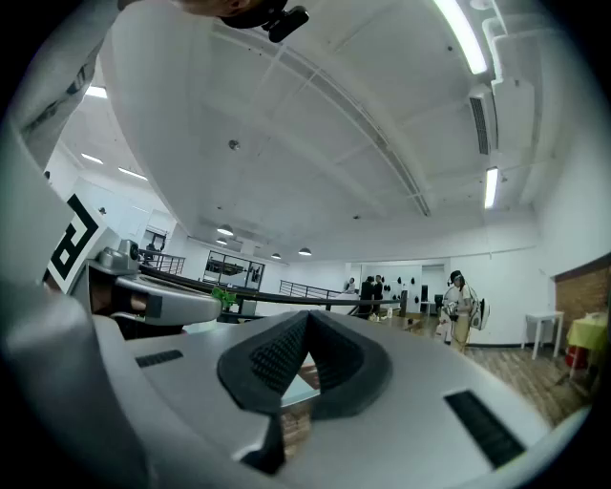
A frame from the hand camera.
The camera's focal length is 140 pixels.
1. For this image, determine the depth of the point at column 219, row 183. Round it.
Roughly 339 cm.
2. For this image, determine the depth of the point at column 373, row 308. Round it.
Roughly 388 cm.
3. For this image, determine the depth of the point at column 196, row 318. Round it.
Roughly 10 cm.
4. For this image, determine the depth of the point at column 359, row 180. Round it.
Roughly 303 cm.
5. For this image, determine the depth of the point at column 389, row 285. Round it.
Roughly 524 cm.
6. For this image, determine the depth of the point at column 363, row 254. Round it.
Roughly 464 cm.
